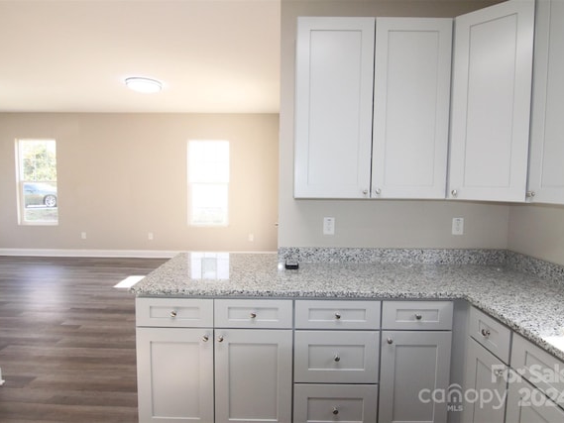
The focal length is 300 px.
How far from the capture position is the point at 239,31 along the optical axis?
2649mm

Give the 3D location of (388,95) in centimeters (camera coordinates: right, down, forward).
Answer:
(59, -65, 167)

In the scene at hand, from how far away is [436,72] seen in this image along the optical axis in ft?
5.46

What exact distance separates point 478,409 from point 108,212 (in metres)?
6.11

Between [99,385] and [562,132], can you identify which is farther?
[99,385]

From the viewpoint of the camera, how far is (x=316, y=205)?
2.06 m

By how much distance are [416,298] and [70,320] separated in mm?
3372

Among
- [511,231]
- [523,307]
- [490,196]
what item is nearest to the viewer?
[523,307]

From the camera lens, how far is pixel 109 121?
5.55 meters

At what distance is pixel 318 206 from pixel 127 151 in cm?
488

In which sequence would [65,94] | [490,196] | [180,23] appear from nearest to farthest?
[490,196] → [180,23] → [65,94]

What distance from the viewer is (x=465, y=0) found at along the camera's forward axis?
1.96m

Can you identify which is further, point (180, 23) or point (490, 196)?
point (180, 23)

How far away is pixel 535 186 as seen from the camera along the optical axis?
4.82 feet

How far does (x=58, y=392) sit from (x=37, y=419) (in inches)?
9.3

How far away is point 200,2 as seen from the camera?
223 cm

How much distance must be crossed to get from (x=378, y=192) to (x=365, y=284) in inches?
20.6

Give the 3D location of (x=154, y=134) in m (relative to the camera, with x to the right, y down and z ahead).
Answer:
(-2.42, -1.47, 5.57)

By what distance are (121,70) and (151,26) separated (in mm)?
1297

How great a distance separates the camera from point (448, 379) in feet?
4.98

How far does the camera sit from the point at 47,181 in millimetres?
5681

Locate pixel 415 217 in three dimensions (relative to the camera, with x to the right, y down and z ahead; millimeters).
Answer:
(924, 41, 2064)

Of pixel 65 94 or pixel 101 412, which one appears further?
pixel 65 94
